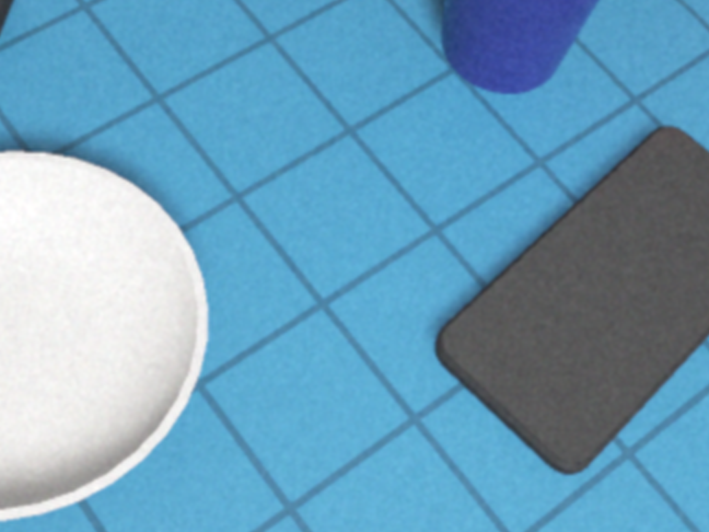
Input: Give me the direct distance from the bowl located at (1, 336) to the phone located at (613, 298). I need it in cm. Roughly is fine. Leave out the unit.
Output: 21
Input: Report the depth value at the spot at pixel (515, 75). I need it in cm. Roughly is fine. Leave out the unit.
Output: 48
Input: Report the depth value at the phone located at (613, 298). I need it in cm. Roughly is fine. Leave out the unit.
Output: 45
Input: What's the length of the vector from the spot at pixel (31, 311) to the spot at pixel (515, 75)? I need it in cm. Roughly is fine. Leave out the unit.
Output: 20
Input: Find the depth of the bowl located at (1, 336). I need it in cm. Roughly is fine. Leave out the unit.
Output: 42
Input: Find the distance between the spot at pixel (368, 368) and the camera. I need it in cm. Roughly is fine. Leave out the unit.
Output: 44
